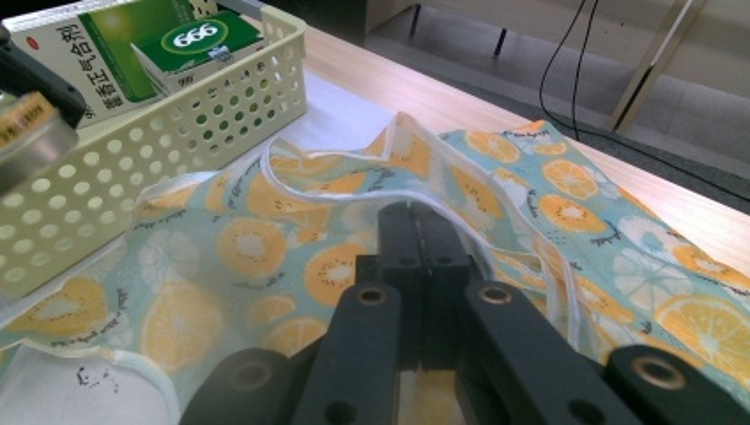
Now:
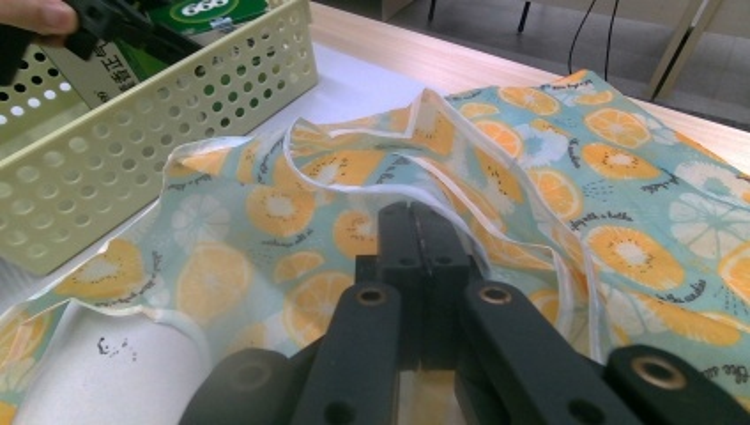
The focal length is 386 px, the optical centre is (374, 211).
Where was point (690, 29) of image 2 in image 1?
[650, 68]
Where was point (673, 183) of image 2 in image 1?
[616, 238]
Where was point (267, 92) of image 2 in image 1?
[257, 121]
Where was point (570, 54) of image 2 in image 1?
[541, 86]
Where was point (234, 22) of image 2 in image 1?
[230, 50]
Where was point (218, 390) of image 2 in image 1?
on the gripper
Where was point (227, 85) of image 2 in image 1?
[219, 115]
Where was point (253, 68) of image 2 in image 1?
[246, 98]
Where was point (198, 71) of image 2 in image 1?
[194, 102]
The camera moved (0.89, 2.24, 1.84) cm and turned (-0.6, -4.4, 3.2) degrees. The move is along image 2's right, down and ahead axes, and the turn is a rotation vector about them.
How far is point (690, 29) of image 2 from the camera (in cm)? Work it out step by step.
In image 1: (650, 68)
Lens distortion: small
Corrected for the turn = (650, 68) rotated by (0.6, 4.4, -3.2) degrees = (689, 37)
Shift in y = 37 - 29 = 8 px, too small to triangulate
Depth by eye ≈ 112.8 cm
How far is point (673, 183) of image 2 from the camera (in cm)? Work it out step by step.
In image 1: (616, 238)
Lens distortion: small
Corrected for the turn = (616, 238) rotated by (0.6, 4.4, -3.2) degrees = (660, 220)
Shift in y = 220 - 183 = 37 px
Pixels from centre = 220 - 211 = 9 px
Depth = (focal length * move down - pixels from centre * move ahead) / shift = (386 * 2.24 - 9 * 1.84) / 37 = (864.64 - 16.56) / 37 = 848.08 / 37 = 22.9 cm
